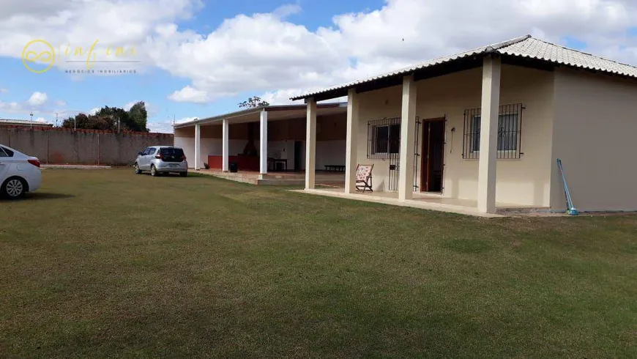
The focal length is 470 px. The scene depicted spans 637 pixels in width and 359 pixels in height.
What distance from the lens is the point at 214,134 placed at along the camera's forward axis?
30594mm

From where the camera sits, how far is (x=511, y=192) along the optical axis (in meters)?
10.4

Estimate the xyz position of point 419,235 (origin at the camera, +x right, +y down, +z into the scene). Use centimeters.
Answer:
(156, 86, 727)

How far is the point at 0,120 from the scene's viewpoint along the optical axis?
51281 millimetres

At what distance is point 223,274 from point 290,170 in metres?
22.6

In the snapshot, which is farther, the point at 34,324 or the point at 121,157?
the point at 121,157

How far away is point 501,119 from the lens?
10.8m

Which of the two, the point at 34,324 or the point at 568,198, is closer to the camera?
the point at 34,324

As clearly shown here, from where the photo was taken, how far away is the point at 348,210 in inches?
385

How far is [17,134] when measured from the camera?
92.8 ft

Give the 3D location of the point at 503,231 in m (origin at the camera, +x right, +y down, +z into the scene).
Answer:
(2.90, 0.82, 7.39)

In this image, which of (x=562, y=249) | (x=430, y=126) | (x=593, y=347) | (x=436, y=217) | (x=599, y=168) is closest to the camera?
(x=593, y=347)

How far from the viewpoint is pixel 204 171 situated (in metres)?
26.0

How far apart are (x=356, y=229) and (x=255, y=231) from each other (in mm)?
1654

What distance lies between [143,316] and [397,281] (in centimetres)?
254

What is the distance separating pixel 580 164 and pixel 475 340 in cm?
798

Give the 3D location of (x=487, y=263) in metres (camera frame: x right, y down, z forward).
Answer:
(2.07, 1.03, 5.77)

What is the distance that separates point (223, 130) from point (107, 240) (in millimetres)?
17361

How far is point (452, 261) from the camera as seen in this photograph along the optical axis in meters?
5.82

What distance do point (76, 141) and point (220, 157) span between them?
32.8 ft

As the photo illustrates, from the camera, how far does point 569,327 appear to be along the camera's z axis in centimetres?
388

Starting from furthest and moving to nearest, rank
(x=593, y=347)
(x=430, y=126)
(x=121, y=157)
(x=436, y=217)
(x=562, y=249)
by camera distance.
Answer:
1. (x=121, y=157)
2. (x=430, y=126)
3. (x=436, y=217)
4. (x=562, y=249)
5. (x=593, y=347)

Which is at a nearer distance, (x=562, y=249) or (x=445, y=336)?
(x=445, y=336)
